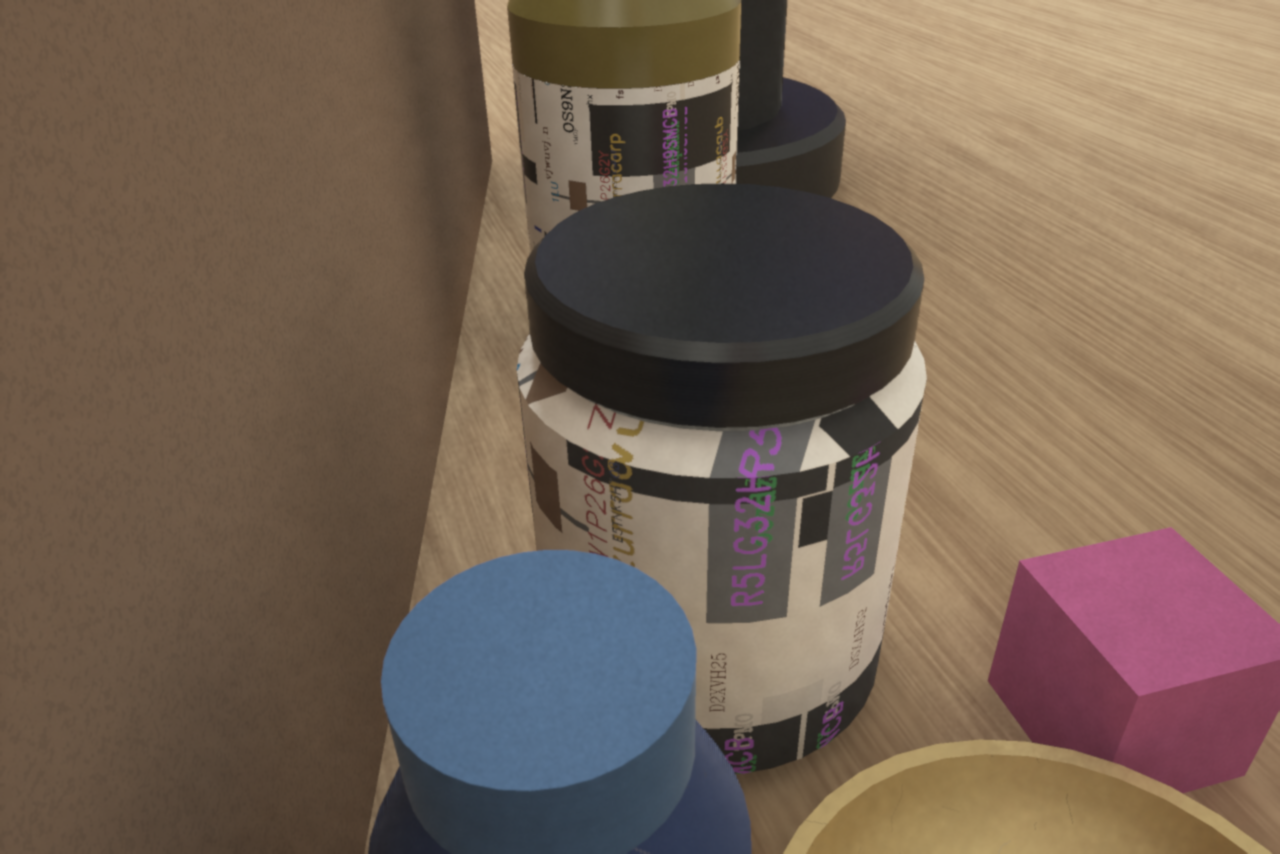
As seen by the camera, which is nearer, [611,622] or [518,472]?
[611,622]

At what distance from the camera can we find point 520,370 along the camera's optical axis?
0.169m

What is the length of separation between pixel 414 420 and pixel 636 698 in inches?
6.70

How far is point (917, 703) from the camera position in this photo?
0.203m

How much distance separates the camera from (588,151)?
0.875 ft

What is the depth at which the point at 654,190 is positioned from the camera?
18.4 cm

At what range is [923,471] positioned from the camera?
0.268 metres

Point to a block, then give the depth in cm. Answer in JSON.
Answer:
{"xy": [1140, 659], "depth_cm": 16.7}

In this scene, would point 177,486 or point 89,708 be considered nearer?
point 89,708

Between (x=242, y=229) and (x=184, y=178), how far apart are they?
0.060ft

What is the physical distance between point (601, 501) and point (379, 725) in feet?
0.254

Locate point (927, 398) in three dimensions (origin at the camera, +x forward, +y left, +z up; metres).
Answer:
(0.298, -0.088, 0.009)

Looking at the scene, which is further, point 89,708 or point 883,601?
point 883,601

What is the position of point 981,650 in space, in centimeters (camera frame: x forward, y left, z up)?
(21.5, -7.5, -4.9)

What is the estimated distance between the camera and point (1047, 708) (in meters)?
0.187

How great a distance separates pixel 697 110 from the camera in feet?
0.870

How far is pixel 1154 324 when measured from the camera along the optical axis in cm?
33.3

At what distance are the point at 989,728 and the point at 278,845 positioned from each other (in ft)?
0.447
